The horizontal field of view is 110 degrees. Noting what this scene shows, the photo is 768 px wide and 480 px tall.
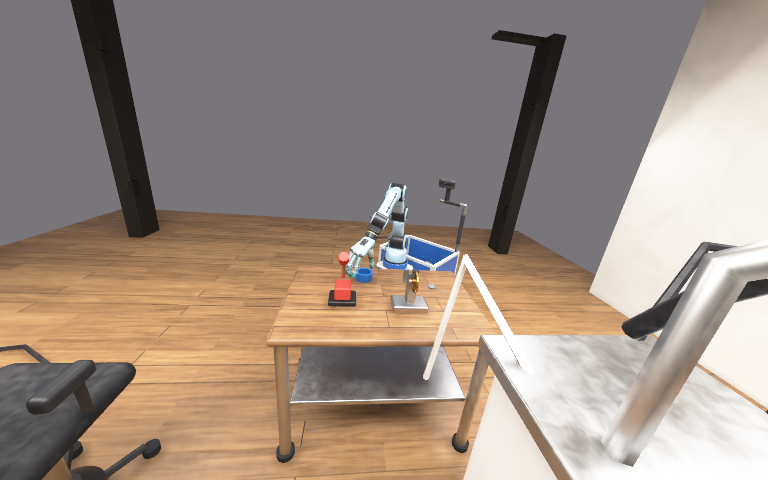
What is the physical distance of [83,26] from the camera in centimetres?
288.6

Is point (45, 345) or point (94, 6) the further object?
point (94, 6)

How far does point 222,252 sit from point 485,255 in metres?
3.792

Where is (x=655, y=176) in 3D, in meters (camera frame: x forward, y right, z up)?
(2.751, 2.756, 0.645)

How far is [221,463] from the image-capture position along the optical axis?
4.362 ft

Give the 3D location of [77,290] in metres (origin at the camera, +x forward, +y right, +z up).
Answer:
(2.504, -2.833, -0.467)

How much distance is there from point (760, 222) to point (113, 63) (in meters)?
6.352

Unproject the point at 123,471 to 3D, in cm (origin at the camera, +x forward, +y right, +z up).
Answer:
(126.4, -121.5, -108.0)

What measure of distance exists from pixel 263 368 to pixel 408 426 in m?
1.042

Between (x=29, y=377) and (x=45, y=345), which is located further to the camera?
(x=45, y=345)

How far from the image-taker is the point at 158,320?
2.231 m

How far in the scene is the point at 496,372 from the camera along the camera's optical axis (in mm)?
768

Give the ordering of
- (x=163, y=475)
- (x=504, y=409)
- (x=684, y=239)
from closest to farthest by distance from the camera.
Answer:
(x=504, y=409) < (x=163, y=475) < (x=684, y=239)

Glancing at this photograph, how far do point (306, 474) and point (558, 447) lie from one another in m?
1.280

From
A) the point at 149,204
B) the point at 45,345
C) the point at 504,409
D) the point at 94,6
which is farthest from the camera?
the point at 149,204

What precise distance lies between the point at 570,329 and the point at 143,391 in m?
3.424

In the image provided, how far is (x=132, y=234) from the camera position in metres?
3.690

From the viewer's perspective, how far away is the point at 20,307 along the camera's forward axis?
222.5cm

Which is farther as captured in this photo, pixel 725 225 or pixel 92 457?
pixel 725 225

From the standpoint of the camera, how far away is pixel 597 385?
0.717 metres

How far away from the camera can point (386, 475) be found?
4.416 feet

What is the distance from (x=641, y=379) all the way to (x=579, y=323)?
2774 millimetres

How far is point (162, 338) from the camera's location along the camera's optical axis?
205.2cm
